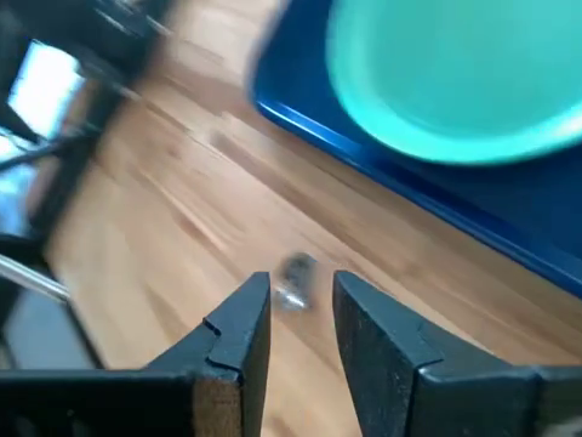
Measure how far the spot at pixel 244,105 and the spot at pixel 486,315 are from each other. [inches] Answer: 12.9 in
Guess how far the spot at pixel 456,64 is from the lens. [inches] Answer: 12.9 in
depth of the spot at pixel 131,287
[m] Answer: 0.504 m
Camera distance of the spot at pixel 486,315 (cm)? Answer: 29.0 cm
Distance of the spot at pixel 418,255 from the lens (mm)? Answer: 323 mm
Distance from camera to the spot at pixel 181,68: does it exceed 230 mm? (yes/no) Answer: Yes
